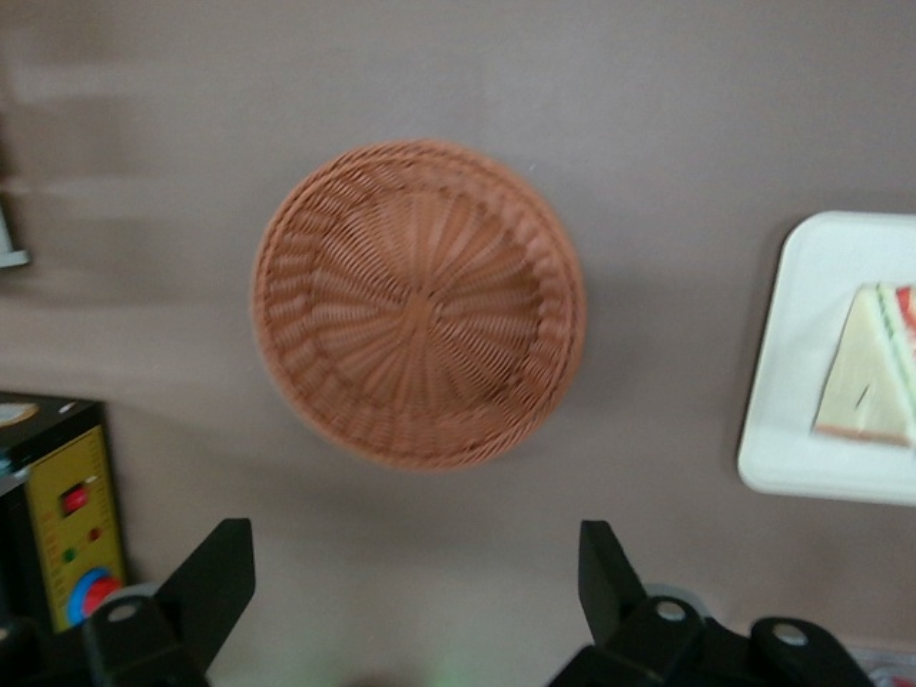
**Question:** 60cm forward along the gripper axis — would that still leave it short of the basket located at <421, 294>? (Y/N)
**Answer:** N

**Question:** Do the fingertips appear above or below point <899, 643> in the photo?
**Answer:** above

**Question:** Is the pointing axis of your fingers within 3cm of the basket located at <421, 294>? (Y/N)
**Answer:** N

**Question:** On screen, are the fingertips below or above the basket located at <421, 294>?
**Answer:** below

